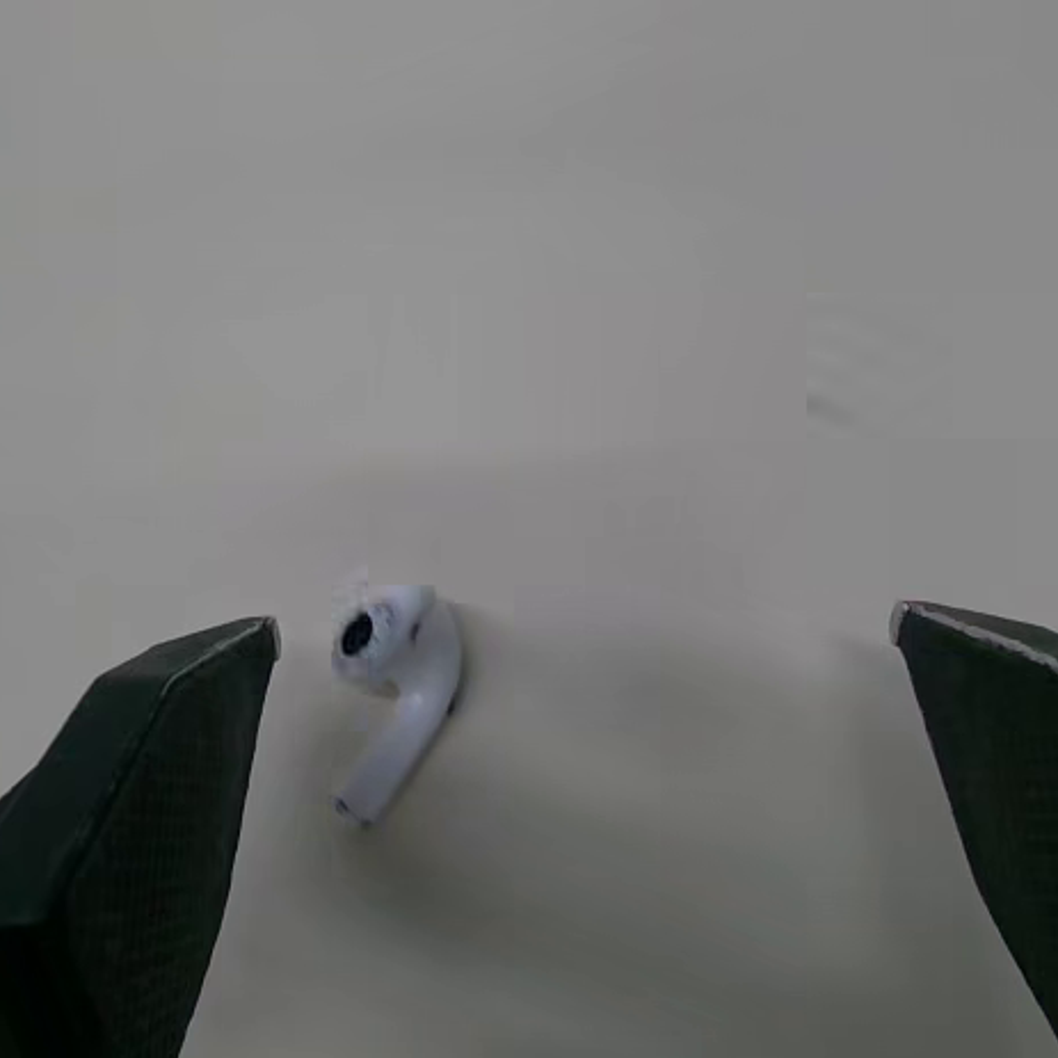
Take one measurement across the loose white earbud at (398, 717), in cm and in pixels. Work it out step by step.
True size ≈ 2.7 cm
Edges: (397, 586), (400, 791)
Apparent size = √((400 - 397)² + (791 - 586)²) = 205 px
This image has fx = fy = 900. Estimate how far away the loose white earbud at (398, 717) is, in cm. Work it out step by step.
Distance = focal length × true size / apparent size = 900 × 2.7 / 205 = 11.9 cm
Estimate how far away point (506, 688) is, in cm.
12.3
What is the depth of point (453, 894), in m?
0.110
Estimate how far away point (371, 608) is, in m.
0.114
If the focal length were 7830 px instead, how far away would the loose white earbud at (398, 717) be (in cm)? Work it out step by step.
Distance = focal length × true size / apparent size = 7830 × 2.7 / 205 = 103.1 cm
